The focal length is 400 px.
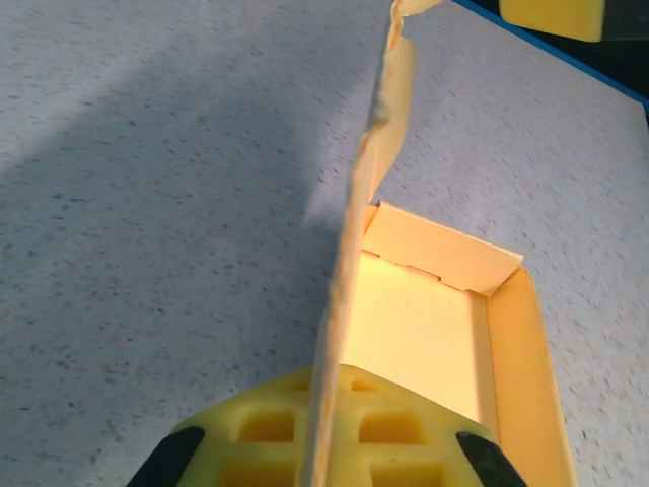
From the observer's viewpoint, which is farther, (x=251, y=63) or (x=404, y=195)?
(x=251, y=63)

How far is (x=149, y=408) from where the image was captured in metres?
0.186

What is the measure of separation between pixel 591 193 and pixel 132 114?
0.410 metres

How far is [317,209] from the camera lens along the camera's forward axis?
27.6cm

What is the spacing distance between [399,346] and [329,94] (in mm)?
223

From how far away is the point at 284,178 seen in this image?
11.09 inches

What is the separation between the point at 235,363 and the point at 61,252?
0.368 feet

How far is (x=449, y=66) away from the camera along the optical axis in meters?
0.428

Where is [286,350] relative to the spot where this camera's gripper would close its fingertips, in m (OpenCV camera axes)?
(-0.022, 0.026, 0.126)

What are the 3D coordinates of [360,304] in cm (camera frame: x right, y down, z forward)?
(2.2, 3.8, 24.3)

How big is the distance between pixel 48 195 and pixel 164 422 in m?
0.146

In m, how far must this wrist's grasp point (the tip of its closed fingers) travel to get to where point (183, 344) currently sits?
0.137

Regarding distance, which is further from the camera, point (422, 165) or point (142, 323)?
point (422, 165)

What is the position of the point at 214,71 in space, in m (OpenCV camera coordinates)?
(-0.089, -0.139, 0.318)

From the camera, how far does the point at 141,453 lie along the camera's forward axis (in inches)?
6.96

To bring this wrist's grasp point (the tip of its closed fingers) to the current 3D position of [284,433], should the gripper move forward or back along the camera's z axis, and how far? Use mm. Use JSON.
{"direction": "back", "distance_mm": 20}

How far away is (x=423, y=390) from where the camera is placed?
0.737 feet

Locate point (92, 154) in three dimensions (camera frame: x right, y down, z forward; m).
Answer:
(-0.146, -0.056, 0.247)

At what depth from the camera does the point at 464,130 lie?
1.230 ft

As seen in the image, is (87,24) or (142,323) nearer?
(142,323)

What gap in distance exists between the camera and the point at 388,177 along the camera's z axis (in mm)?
313

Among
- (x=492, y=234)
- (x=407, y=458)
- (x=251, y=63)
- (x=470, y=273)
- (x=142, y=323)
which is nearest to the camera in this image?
(x=407, y=458)

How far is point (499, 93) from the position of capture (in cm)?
42.8

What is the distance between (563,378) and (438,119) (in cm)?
24.1

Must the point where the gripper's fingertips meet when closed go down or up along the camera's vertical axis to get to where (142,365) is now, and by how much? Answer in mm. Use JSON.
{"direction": "down", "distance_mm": 27}

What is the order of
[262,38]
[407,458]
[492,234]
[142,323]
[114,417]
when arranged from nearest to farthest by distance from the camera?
[407,458] < [114,417] < [142,323] < [492,234] < [262,38]

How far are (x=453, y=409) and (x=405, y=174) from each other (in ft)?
0.586
